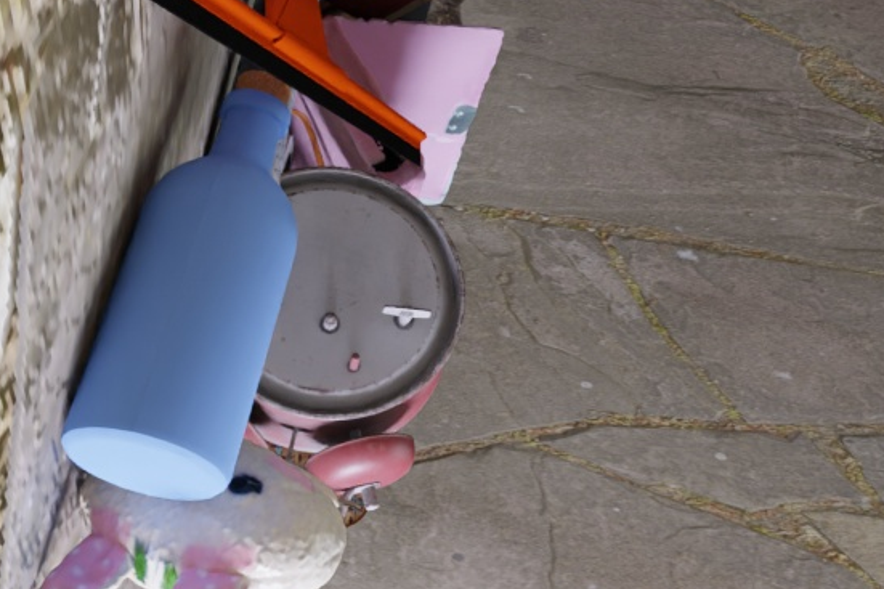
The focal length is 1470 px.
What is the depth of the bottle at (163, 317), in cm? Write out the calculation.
Edges: (269, 92), (133, 493)
True size: about 12.5 cm
Apparent size = sqrt((269 - 133)^2 + (493 - 92)^2) = 423 px
Distance = focal length * true size / apparent size = 1470 * 12.5 / 423 = 43.4 cm
